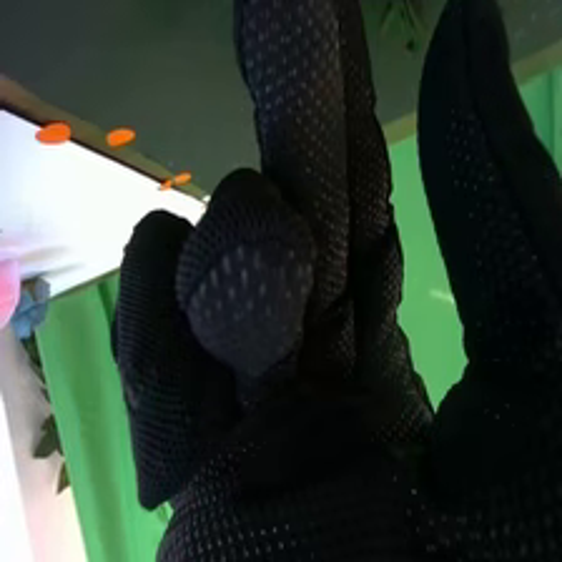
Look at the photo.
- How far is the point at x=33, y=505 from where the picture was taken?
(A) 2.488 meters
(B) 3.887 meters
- (A) 2.488 meters
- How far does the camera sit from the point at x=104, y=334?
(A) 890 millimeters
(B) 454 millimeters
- (A) 890 millimeters
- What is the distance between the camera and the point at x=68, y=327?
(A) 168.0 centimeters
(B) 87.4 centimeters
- (B) 87.4 centimeters
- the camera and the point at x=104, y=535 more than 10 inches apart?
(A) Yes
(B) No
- (A) Yes
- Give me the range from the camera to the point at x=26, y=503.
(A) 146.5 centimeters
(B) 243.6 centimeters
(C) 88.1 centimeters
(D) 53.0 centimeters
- (B) 243.6 centimeters
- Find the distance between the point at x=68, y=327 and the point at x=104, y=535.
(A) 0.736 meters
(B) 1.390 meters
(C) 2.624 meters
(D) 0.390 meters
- (D) 0.390 meters
